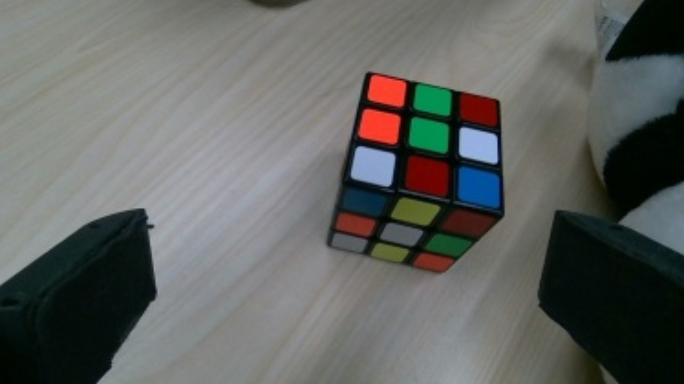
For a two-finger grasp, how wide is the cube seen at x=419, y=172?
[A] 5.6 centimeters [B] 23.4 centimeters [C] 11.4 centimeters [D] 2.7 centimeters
A
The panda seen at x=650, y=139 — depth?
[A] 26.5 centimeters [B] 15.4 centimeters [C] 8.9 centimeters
B
